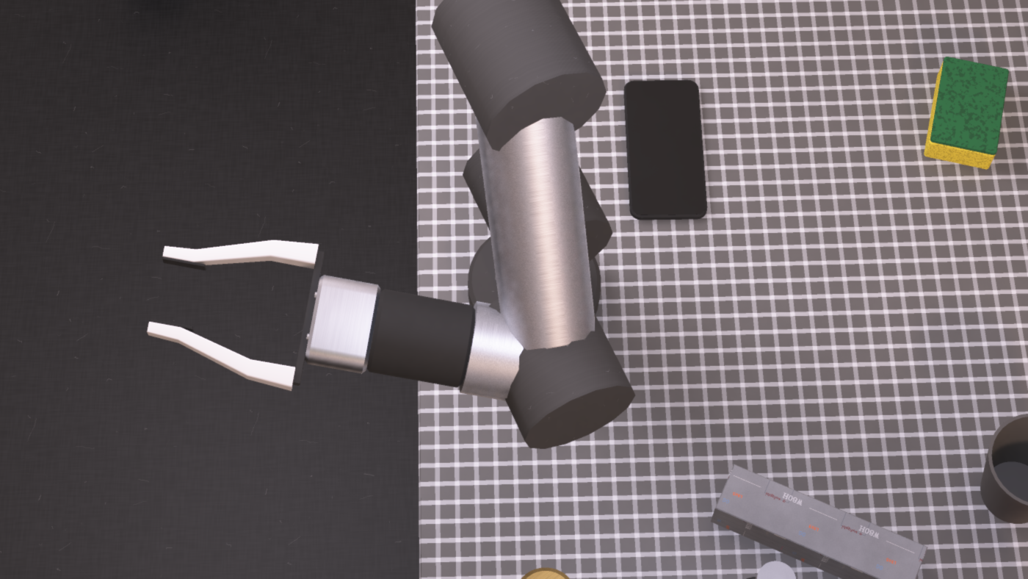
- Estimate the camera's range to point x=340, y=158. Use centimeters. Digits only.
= 258
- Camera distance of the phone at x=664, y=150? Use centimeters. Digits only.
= 178
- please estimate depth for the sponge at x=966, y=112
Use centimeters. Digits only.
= 177
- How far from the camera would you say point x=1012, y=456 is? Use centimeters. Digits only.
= 164
